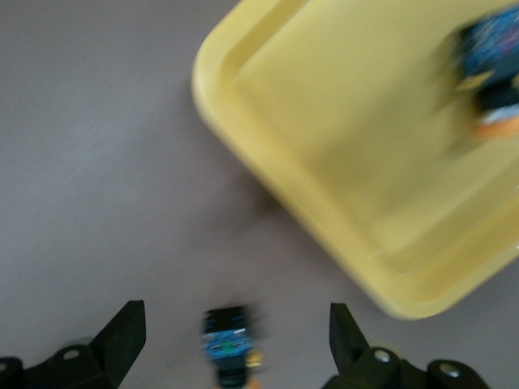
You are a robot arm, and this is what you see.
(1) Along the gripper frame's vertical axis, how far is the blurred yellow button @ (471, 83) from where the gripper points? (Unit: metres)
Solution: 0.128 meters up.
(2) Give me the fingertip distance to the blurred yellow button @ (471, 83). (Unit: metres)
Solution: 0.205 meters.
